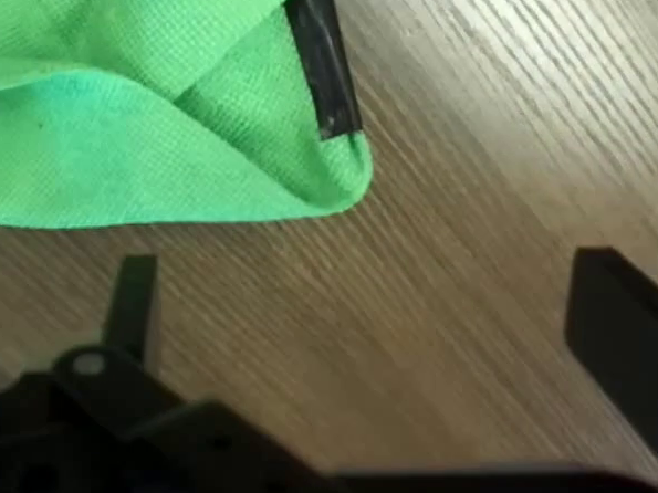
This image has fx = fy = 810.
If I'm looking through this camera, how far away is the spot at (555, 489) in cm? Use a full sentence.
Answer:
By my estimate, the spot at (555, 489) is 10.0 centimetres from the camera.
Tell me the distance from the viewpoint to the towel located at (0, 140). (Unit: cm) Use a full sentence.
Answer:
The camera sees the towel located at (0, 140) at a depth of 25.1 centimetres.
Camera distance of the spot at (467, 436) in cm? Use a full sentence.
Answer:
In camera coordinates, the spot at (467, 436) has a depth of 35.5 centimetres.
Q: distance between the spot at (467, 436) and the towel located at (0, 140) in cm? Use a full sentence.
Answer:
The straight-line distance between the spot at (467, 436) and the towel located at (0, 140) is 22.4 centimetres.
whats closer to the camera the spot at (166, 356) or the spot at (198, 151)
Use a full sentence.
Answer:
From the camera's viewpoint, the closer of the spot at (166, 356) and the spot at (198, 151) is the spot at (198, 151).
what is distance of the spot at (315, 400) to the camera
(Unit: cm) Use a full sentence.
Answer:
Looking through the camera, the spot at (315, 400) is about 33.3 centimetres away.
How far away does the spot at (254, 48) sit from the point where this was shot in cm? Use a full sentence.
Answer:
The range from the camera to the spot at (254, 48) is 26.3 centimetres.
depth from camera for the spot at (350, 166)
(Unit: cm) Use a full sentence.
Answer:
The spot at (350, 166) is at a depth of 27.9 centimetres.
